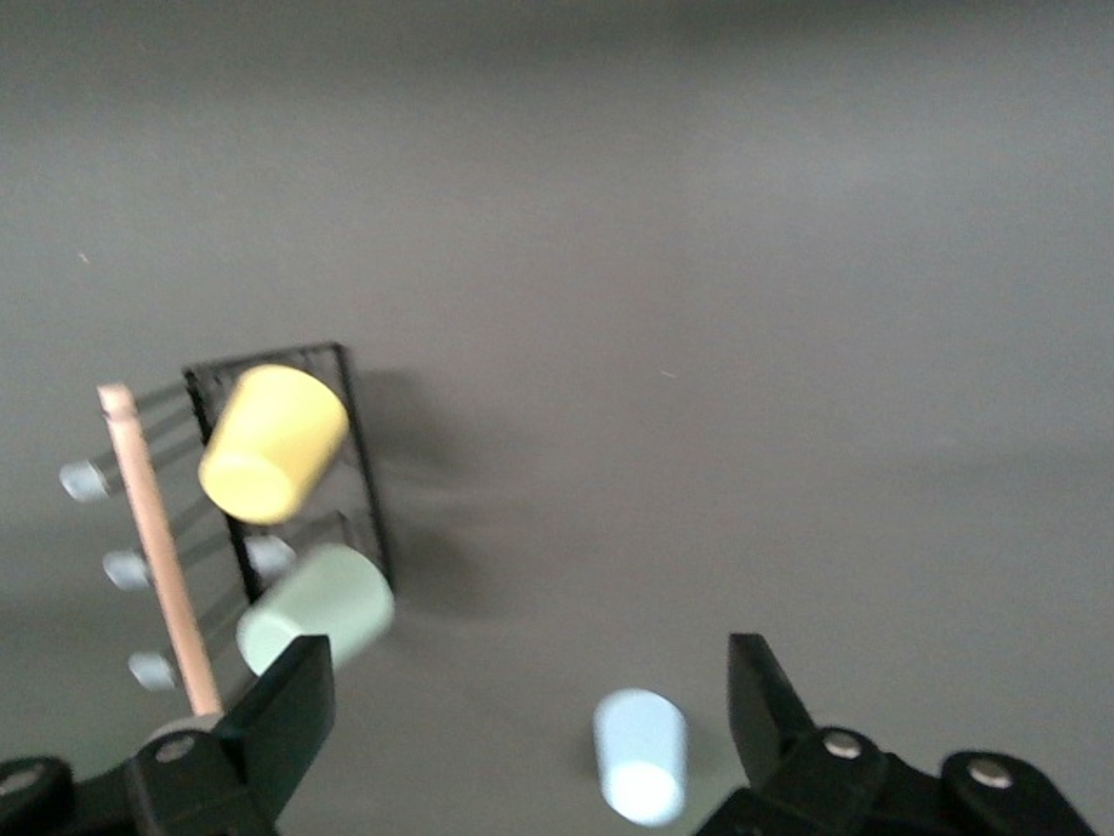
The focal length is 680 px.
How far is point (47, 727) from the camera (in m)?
0.663
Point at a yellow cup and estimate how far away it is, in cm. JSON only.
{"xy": [270, 443], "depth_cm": 42.5}
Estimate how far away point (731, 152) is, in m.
0.493
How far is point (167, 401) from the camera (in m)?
0.567
